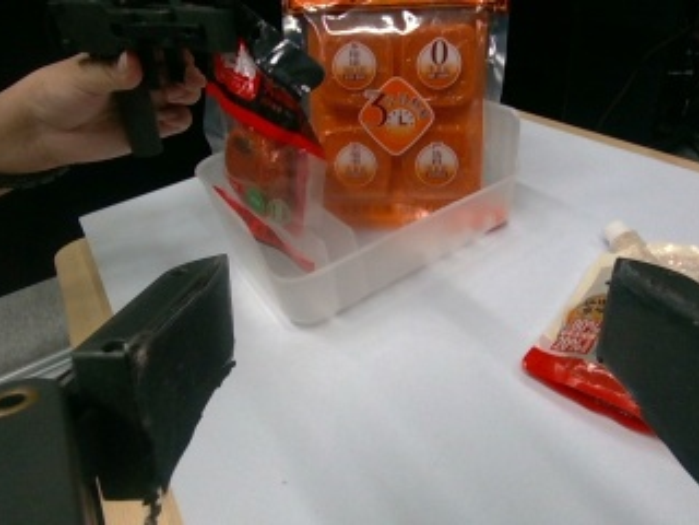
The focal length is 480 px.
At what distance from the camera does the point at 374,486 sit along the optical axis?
0.797ft

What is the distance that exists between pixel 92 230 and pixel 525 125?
503 millimetres

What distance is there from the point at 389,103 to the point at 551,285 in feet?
0.629

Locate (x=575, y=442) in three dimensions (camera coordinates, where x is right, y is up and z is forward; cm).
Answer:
(11.8, -9.4, 24.3)

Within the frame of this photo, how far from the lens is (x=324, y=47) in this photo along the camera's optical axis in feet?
1.261

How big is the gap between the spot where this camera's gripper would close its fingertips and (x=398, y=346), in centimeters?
21.1

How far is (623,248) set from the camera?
0.342 m

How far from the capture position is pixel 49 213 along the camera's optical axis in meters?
1.297

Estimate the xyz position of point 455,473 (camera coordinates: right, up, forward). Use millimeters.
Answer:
(55, -108, 241)

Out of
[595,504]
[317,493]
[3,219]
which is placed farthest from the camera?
[3,219]

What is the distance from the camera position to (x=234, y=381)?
0.314 metres

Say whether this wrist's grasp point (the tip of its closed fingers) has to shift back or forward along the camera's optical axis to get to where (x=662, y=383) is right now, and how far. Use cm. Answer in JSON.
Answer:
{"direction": "back", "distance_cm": 3.8}

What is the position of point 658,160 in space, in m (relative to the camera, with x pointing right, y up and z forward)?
(0.307, 0.101, 0.456)

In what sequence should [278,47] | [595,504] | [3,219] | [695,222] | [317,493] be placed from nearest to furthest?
[595,504]
[317,493]
[278,47]
[695,222]
[3,219]

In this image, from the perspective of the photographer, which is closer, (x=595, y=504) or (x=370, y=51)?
(x=595, y=504)

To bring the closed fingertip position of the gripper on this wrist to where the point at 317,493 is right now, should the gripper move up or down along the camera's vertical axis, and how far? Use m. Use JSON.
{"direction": "down", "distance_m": 0.113}

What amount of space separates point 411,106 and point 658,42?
1.307 meters

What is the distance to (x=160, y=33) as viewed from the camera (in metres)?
0.285

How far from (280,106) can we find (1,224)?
1316 mm

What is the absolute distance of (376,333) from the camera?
1.078 feet

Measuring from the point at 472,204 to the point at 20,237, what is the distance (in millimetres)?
1355

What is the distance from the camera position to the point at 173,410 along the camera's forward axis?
71 millimetres

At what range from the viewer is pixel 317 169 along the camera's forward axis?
11.28 inches

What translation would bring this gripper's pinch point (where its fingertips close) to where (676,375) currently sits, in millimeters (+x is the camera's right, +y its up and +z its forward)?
(37, -11, -41)

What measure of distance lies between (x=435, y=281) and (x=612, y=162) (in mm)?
249

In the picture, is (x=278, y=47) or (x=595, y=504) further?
(x=278, y=47)

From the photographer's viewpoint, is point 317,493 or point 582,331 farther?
point 582,331
